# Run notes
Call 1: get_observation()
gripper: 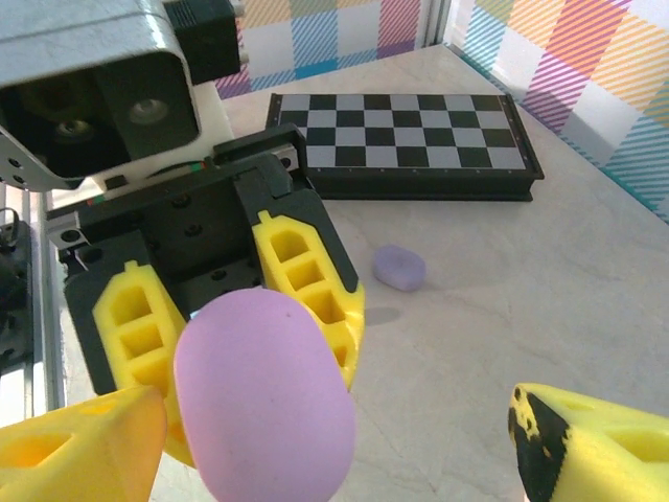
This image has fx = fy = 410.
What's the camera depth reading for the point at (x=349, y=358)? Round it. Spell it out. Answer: Twelve centimetres
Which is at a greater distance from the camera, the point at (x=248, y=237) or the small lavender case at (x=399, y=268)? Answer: The small lavender case at (x=399, y=268)
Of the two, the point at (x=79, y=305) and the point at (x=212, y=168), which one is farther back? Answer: The point at (x=212, y=168)
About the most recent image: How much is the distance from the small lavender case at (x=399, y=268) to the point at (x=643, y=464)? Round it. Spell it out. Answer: Thirty-nine centimetres
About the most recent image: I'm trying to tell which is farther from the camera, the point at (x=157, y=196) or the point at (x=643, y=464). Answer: The point at (x=157, y=196)
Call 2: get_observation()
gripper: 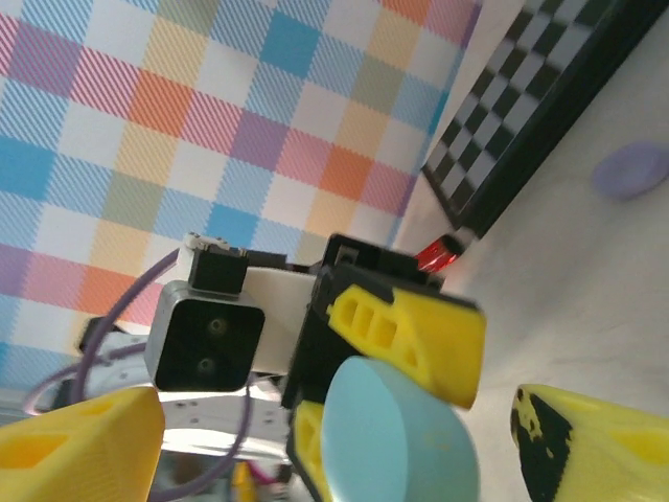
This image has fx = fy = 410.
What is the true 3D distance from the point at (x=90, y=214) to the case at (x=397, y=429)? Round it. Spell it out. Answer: Seventy-five centimetres
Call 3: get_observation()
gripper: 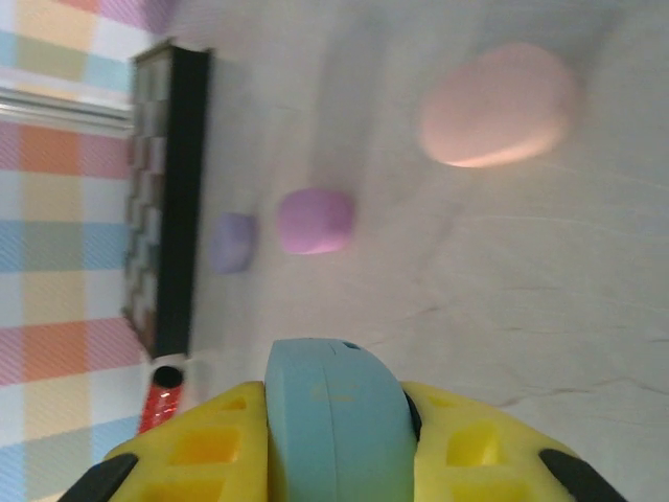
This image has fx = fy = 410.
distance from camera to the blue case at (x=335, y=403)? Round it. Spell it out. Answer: Seven centimetres
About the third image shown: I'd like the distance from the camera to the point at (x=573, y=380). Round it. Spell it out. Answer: Fifteen centimetres
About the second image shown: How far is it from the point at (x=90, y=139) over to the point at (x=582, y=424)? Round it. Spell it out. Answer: Seventy-eight centimetres
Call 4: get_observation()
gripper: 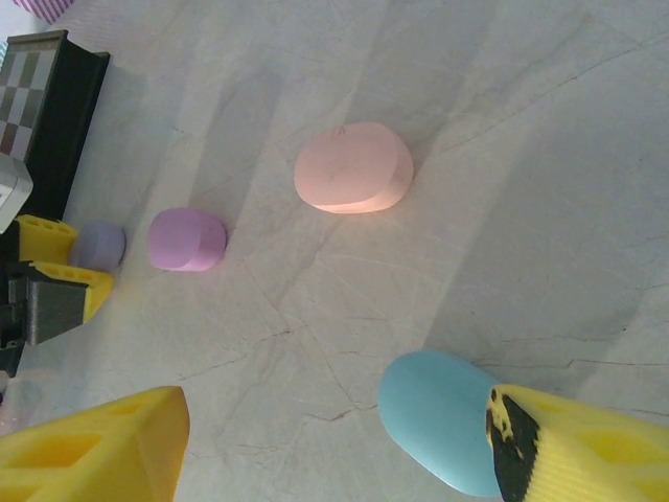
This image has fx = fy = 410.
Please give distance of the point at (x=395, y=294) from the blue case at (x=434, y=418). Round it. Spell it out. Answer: Six centimetres
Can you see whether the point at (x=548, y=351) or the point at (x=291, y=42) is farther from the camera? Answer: The point at (x=291, y=42)
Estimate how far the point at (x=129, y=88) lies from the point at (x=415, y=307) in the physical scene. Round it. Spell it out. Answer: Thirty-five centimetres
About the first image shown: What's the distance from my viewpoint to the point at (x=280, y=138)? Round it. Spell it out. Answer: Sixteen centimetres
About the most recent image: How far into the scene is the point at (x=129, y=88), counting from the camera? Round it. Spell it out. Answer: Thirty-nine centimetres
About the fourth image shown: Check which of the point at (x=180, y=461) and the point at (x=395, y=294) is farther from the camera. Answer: The point at (x=395, y=294)
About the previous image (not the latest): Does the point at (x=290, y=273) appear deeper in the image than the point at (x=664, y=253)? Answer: Yes
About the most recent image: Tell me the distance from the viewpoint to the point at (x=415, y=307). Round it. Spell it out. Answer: Nineteen centimetres
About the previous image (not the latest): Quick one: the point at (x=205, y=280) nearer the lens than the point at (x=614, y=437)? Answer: No
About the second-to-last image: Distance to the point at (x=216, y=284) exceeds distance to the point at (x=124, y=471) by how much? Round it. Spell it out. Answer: Thirty-seven centimetres
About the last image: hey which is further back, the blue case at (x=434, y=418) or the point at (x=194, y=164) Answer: The point at (x=194, y=164)
